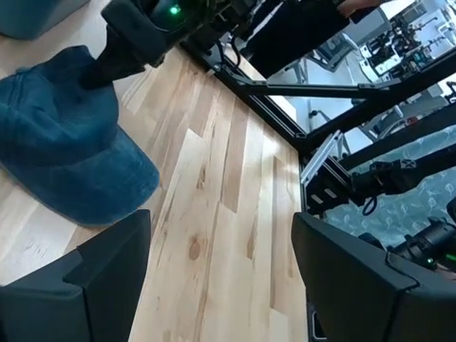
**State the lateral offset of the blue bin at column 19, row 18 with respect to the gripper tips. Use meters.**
0.217 m left

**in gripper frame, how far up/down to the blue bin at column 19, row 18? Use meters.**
0.103 m up

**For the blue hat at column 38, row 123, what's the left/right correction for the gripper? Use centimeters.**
16.7 cm left

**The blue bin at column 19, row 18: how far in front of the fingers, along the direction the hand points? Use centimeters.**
28.8 cm

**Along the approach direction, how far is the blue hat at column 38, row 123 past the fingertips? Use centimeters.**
19.7 cm

